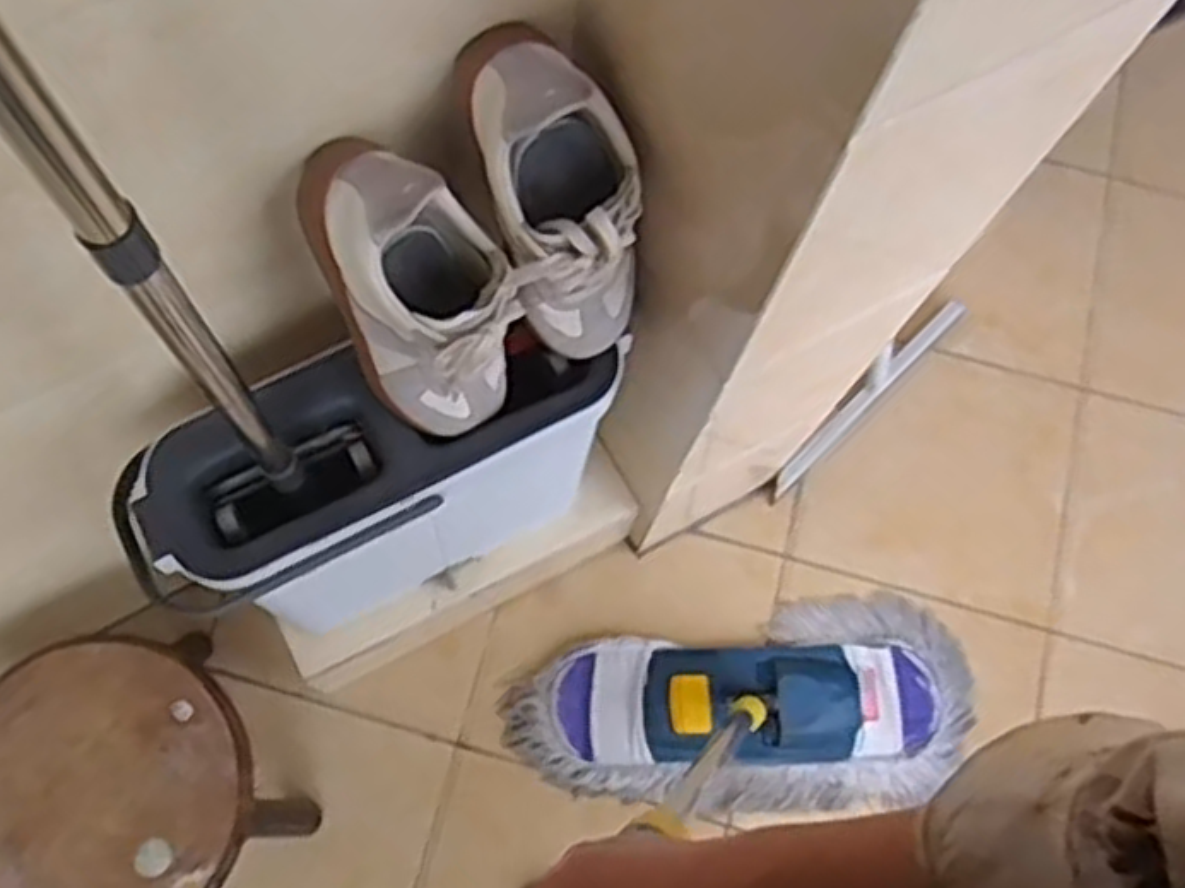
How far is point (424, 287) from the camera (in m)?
0.669
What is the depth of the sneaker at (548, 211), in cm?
70.1
